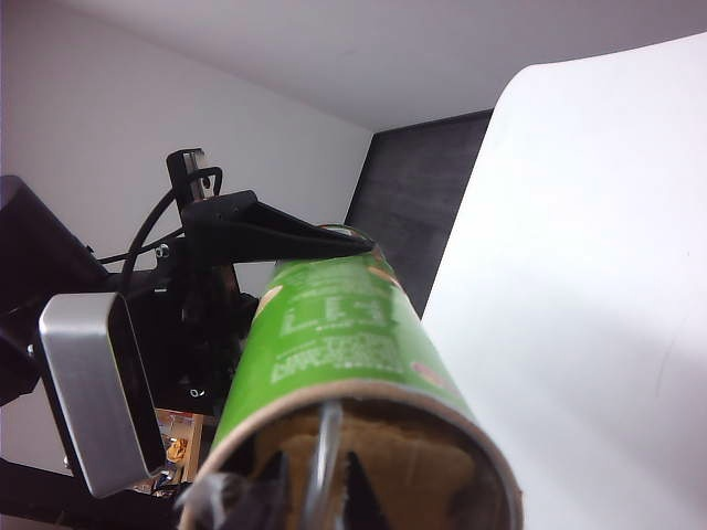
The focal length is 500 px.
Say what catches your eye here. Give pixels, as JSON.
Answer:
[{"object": "transparent container", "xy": [325, 459]}]

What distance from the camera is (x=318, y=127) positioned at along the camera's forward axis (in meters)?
2.636

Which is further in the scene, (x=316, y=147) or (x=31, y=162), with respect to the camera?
(x=316, y=147)

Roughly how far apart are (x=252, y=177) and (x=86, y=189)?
759 mm

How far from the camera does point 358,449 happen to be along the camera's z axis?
87mm

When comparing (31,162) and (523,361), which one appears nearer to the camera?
(523,361)

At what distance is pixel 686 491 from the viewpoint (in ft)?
0.874

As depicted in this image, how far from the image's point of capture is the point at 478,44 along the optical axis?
4.417 ft

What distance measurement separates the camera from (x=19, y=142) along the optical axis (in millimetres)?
2203

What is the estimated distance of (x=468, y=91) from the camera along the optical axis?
1728 millimetres

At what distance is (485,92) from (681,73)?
141.7cm

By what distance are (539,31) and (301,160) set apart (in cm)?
164.0

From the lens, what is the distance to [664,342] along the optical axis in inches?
12.10

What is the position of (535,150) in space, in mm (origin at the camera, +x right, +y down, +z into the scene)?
(176, -113, 506)

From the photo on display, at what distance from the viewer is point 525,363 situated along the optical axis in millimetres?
421

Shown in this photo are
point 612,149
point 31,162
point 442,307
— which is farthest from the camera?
point 31,162

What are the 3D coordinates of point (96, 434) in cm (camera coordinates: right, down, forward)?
(-9.6, 6.3, 18.5)

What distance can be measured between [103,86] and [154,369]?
95.66 inches
